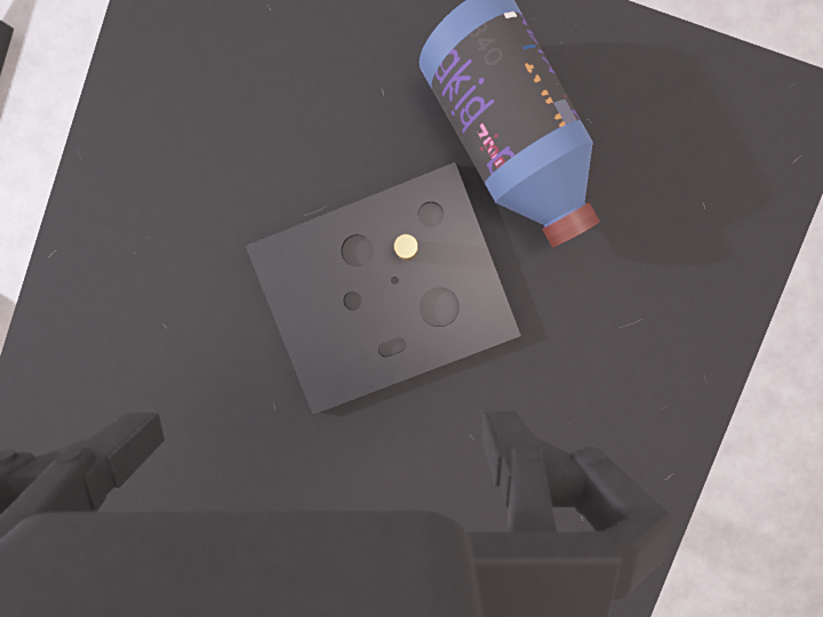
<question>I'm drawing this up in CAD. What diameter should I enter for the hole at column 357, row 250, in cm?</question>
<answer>2</answer>
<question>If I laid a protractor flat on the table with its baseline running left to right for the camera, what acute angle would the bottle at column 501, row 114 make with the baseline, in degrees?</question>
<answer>60</answer>
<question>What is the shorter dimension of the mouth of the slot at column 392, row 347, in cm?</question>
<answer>1</answer>
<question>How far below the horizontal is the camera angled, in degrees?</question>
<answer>87</answer>
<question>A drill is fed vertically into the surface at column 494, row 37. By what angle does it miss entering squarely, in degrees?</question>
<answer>1</answer>
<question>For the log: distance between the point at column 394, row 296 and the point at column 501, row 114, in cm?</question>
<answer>13</answer>
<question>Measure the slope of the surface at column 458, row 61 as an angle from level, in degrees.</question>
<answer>38</answer>
